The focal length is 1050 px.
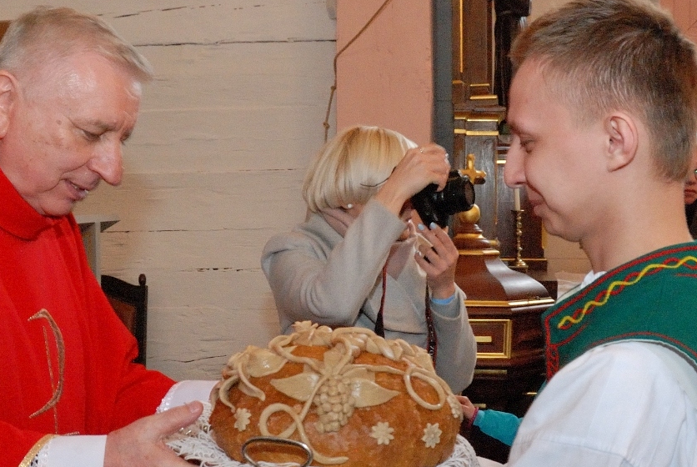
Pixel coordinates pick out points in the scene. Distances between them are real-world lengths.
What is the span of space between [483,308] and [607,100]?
2.08 meters

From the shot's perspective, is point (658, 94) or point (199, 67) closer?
point (658, 94)

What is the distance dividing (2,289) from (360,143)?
121cm

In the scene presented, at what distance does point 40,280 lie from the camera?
2140 millimetres

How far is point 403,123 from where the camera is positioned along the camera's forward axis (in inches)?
170

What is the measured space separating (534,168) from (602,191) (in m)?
0.10

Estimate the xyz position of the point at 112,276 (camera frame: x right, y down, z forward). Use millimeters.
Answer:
(-1120, 206, 4946)

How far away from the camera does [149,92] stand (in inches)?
196

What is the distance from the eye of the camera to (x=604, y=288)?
1352mm

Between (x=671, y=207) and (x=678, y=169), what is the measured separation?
0.05 metres

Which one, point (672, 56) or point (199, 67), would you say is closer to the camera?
point (672, 56)

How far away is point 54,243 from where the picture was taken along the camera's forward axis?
88.4 inches

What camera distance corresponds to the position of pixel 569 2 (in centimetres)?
146

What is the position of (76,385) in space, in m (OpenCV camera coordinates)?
(-0.56, 0.31, 2.14)

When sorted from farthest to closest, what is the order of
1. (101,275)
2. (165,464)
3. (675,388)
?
(101,275), (165,464), (675,388)

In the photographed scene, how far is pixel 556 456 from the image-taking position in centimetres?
116

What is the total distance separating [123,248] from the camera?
502 centimetres

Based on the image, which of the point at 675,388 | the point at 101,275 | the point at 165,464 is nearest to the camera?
the point at 675,388

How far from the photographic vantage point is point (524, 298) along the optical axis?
3.46 meters

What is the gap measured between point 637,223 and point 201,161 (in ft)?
12.3

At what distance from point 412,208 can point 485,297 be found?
731mm

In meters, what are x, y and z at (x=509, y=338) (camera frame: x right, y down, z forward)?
(0.52, 0.34, 3.38)

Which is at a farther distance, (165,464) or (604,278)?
(165,464)
